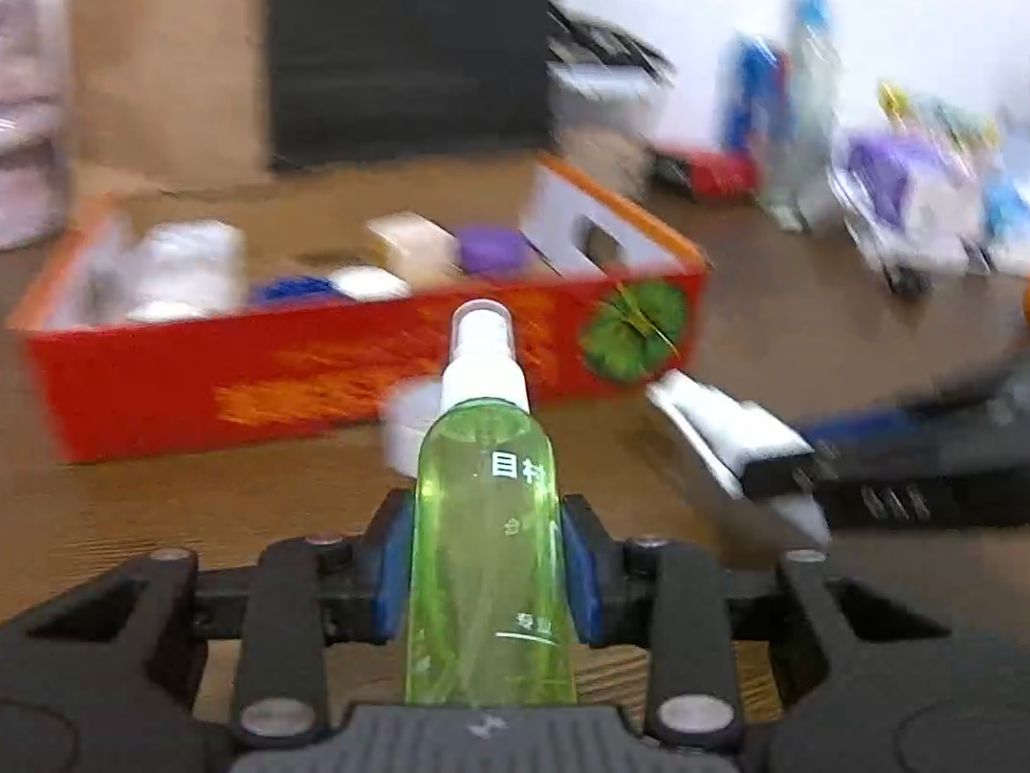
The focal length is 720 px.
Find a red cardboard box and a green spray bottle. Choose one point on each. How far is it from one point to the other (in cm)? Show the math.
Red cardboard box: pixel (613, 293), depth ≈ 33.6 cm
Green spray bottle: pixel (491, 625), depth ≈ 11.7 cm
Difference across the image ≈ 9.1 cm
Depth difference = 33.6 - 11.7 = 21.9 cm
Distance = sqrt(difference across the image^2 + depth difference^2) = sqrt(9.1^2 + 21.9^2) = 23.7 cm
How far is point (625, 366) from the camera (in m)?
0.36
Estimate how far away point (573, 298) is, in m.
0.33
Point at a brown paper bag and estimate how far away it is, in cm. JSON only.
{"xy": [166, 25], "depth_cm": 55.7}
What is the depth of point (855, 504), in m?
0.17
